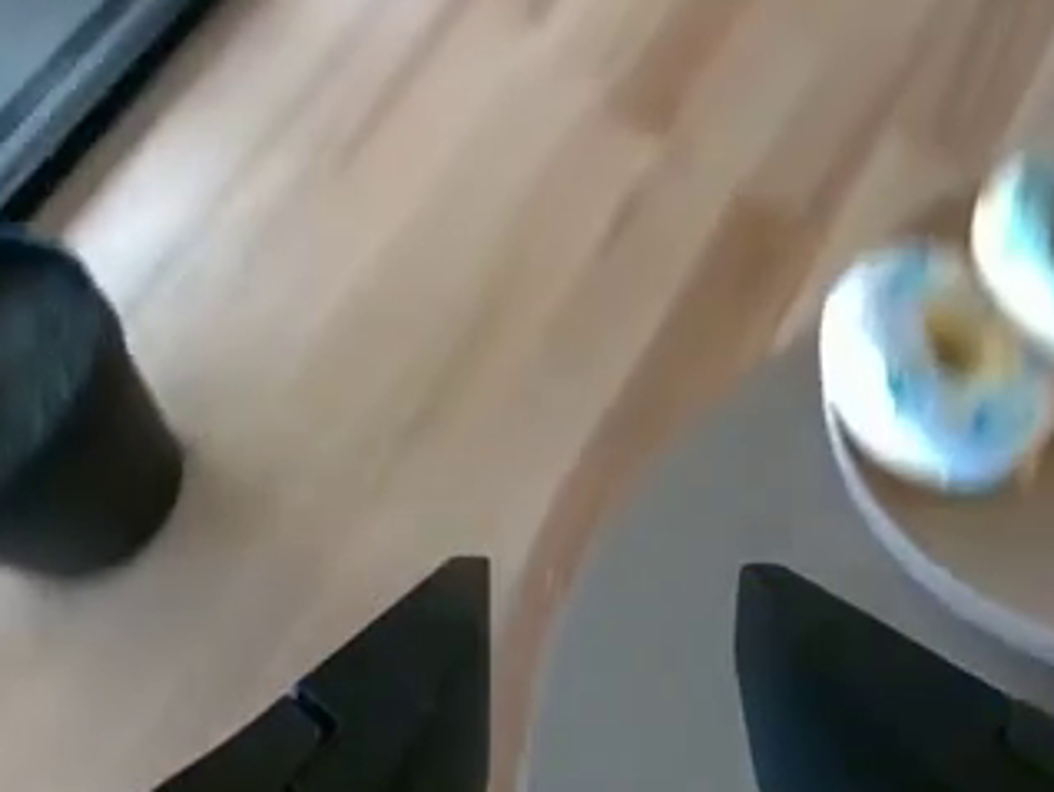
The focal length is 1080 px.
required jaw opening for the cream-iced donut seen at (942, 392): 3 inches.
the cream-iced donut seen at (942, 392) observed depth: 13 inches.
